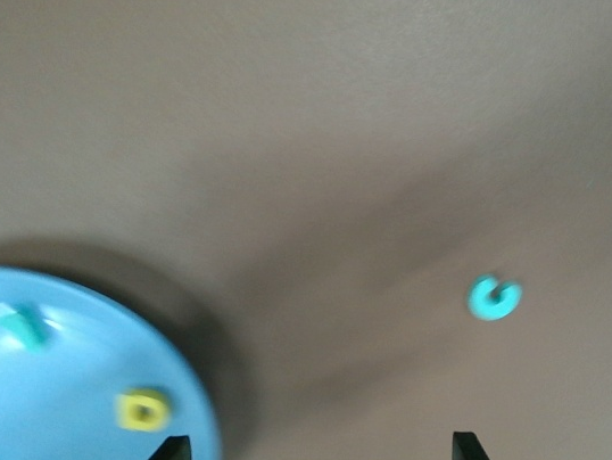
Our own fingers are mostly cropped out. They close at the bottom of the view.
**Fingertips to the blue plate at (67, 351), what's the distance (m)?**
0.168m

